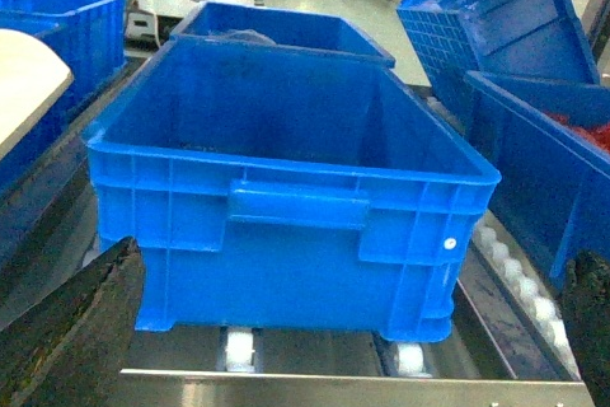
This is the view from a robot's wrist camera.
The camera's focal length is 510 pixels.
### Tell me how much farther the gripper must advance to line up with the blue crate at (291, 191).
0.221 m

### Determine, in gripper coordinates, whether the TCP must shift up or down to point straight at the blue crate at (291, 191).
down

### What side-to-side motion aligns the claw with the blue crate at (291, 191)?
left by 0.022 m

